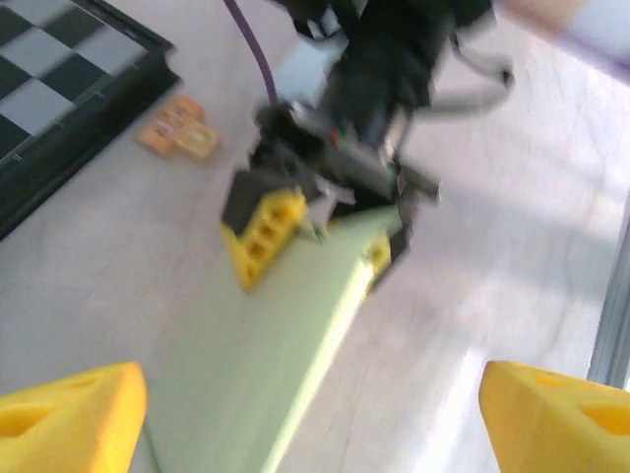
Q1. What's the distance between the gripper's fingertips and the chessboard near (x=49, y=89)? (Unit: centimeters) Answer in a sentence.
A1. The chessboard near (x=49, y=89) sits 33.8 centimetres from the gripper's fingertips.

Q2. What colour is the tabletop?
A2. Pale grey or off-white

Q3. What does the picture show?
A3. A blurry wrist view of a pale table with a checkered board, some small tan pieces, and a black robot arm with yellow fingers at a long pale green object.

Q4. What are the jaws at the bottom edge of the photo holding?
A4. Nothing visible; they are wide open

